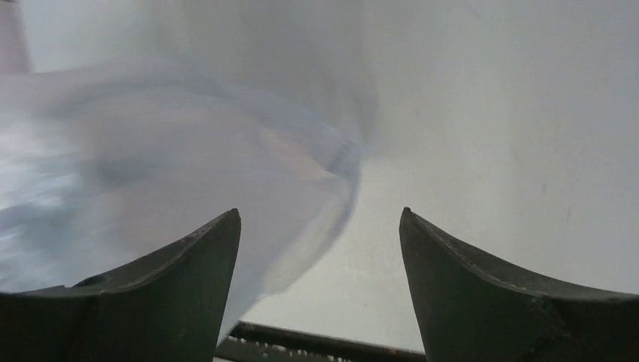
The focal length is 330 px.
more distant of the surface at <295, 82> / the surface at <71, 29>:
surface at <71, 29>
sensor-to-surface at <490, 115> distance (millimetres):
318
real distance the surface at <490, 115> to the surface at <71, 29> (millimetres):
728
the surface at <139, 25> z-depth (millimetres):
518
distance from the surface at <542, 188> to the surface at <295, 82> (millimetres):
295
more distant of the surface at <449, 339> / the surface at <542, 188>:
surface at <542, 188>
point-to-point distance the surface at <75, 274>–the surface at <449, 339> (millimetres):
433
